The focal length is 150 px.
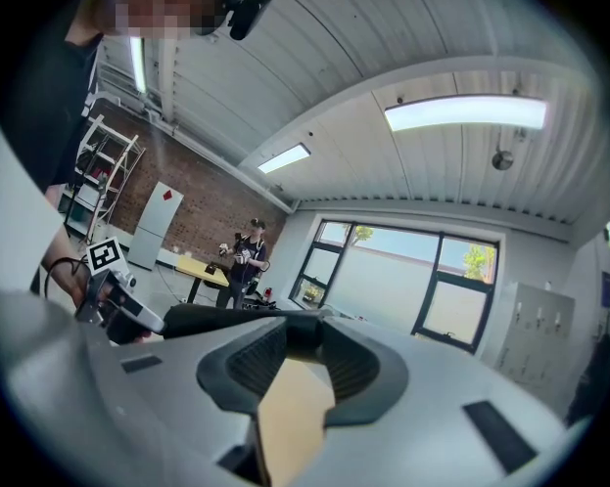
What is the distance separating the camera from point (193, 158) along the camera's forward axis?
248.9cm

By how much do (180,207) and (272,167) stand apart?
2.176 meters

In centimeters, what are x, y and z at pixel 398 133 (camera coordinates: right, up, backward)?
(97.7, 116.5, -118.8)

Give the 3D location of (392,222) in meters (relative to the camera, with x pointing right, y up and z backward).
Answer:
(1.568, 0.382, -2.418)

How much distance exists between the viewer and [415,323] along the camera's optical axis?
1.672 metres

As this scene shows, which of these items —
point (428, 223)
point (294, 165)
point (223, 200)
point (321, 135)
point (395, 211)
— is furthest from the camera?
point (223, 200)

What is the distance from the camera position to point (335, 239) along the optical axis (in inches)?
129.91

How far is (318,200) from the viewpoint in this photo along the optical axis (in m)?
3.604

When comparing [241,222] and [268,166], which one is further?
[241,222]

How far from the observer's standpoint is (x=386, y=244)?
2.499 meters

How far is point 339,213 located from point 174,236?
359.2 centimetres

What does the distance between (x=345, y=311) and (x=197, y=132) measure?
4804mm

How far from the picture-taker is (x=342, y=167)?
2137mm

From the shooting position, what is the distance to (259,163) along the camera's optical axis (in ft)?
9.572

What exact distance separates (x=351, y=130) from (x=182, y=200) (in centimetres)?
334.2

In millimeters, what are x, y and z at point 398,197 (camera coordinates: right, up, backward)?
(1553, 773, -2141)

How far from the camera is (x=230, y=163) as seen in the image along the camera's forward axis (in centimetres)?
277.0

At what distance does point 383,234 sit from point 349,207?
852mm

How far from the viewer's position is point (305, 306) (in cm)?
310.8

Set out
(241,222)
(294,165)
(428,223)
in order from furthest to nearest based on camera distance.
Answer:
(241,222) > (294,165) > (428,223)

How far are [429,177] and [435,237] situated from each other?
1.025 metres

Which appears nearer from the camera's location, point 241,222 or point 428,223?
point 428,223

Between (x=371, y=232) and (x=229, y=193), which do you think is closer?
(x=371, y=232)
